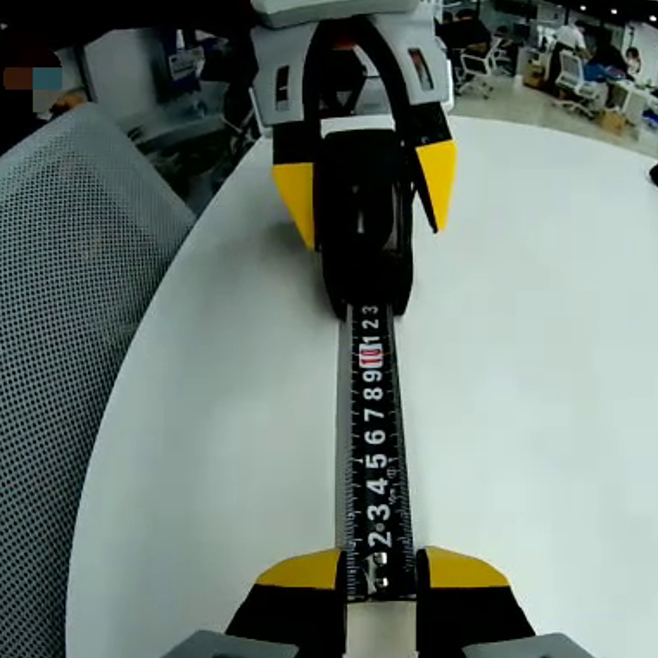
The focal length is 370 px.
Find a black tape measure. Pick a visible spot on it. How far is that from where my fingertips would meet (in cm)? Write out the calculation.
Where the fingertips would meet: pixel (394, 535), depth ≈ 12.5 cm
Black tape measure: pixel (380, 553), depth ≈ 11.4 cm
Forward = object depth - fingertip depth = 11.4 - 12.5 = -1.1 cm
Right of the fingertips ≈ -0.5 cm
Down from the fingertips ≈ 0.1 cm
Total distance = √(forward² + right² + down²) = √((-1.1)² + (-0.5)² + 0.1²) = 1.2 cm
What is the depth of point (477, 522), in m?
0.132
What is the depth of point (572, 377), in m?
0.168
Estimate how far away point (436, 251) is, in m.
0.221
